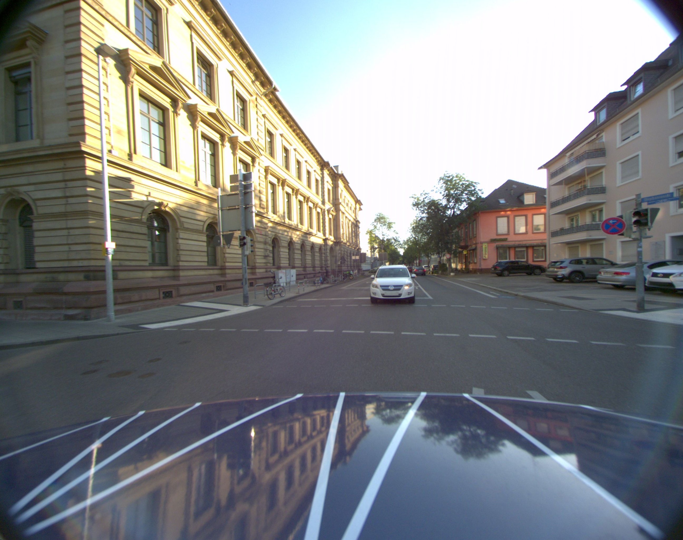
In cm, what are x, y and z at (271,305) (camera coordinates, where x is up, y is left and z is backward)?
(-161, 346, -1166)

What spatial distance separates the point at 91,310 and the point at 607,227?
17.2 meters

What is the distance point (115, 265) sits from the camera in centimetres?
887

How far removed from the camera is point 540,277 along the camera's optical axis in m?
21.4

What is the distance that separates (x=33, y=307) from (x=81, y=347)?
453cm

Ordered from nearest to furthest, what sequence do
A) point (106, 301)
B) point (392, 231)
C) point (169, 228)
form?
1. point (106, 301)
2. point (169, 228)
3. point (392, 231)

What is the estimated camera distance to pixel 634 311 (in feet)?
25.5

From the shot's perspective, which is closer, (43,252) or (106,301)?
(106,301)

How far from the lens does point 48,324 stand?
809cm

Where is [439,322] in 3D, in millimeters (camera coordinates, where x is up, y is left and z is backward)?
(-1444, -2787, -6929)

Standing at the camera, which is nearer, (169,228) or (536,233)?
(169,228)

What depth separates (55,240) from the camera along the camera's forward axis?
326 inches

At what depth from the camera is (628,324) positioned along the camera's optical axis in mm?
6645

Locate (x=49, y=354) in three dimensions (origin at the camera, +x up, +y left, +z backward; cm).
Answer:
(-193, 694, -568)

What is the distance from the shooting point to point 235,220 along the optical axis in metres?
11.4

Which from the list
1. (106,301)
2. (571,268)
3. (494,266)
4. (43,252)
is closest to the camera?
(106,301)

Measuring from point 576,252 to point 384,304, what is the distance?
21.3 metres

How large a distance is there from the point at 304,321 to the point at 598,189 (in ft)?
77.5

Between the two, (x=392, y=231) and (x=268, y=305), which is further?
(x=392, y=231)

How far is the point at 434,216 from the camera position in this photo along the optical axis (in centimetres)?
3092

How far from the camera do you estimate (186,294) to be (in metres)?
11.5

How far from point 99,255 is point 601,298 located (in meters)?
19.5

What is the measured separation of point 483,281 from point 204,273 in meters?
21.4
